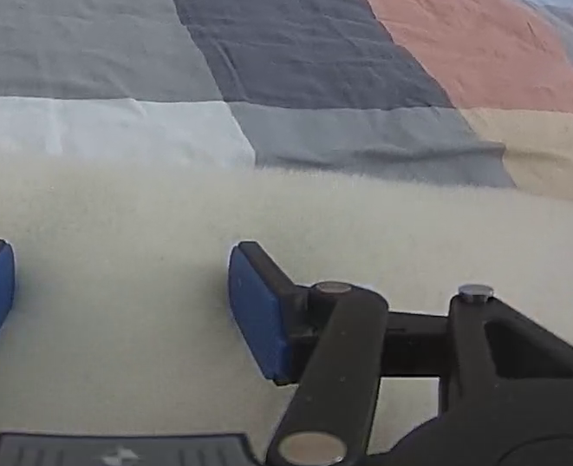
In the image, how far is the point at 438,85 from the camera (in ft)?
1.383

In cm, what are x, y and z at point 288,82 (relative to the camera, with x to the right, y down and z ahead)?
(0.2, -8.3, 36.2)

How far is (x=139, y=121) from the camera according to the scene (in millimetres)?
294

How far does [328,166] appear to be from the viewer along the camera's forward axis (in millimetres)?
318

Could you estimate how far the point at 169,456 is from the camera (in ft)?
0.216

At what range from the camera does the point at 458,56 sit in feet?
1.536

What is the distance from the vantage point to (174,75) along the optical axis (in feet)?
1.082

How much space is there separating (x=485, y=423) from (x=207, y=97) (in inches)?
10.83

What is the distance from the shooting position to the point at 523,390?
0.079 meters

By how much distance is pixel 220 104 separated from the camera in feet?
1.067

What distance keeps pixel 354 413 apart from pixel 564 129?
431mm

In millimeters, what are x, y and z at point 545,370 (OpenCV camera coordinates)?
(41, 22, 95)

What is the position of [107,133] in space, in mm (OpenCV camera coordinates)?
(-79, -44, 280)

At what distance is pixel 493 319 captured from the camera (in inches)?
4.10
